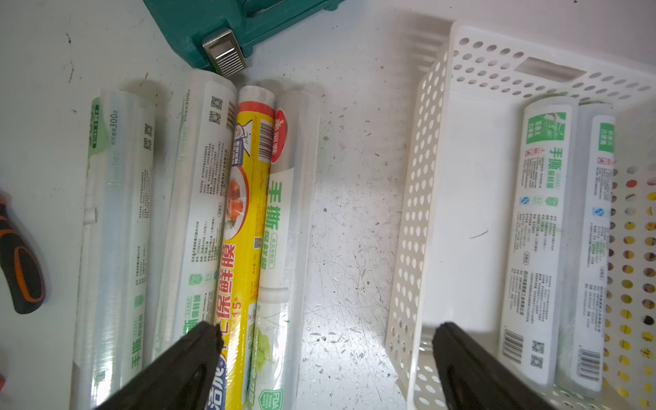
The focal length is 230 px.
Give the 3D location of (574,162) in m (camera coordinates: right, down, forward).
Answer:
(0.279, -0.044, 0.258)

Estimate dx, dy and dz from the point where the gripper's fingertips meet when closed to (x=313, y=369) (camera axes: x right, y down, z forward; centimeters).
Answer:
(-1.6, 12.5, 16.3)

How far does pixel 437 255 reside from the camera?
278mm

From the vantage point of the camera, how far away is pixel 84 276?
20.0cm

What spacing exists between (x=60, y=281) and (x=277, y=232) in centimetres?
23.6

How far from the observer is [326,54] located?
0.282 meters

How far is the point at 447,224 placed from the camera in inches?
11.06

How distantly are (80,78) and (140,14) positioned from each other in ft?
0.310

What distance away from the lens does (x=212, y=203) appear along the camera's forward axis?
0.726 feet

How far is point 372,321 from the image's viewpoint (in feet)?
0.876

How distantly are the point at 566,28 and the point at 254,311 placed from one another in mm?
534

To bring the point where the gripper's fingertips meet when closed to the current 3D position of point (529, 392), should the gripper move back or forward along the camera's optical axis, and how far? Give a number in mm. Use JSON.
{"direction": "back", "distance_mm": 34}

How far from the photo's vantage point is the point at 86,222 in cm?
20.3

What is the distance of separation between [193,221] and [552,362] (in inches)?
15.01

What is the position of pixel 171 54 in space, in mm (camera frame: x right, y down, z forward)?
(-181, -162, 264)

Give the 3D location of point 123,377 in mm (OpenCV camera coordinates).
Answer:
(-185, 147, 206)

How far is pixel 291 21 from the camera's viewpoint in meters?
0.252

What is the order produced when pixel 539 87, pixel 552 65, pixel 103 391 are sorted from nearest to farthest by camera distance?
pixel 103 391, pixel 552 65, pixel 539 87

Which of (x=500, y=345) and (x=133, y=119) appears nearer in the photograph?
(x=133, y=119)

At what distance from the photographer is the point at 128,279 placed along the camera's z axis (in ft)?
0.696

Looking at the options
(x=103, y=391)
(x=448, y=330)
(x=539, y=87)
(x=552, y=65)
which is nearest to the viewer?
(x=448, y=330)

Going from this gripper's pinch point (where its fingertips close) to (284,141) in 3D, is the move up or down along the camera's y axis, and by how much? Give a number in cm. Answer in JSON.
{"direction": "up", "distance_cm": 10.7}

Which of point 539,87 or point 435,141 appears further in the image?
point 539,87

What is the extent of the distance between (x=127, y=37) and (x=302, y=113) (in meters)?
0.226

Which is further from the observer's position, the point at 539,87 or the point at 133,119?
the point at 539,87

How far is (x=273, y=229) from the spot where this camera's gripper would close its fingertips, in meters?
0.139

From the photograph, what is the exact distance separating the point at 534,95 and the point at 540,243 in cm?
16.7
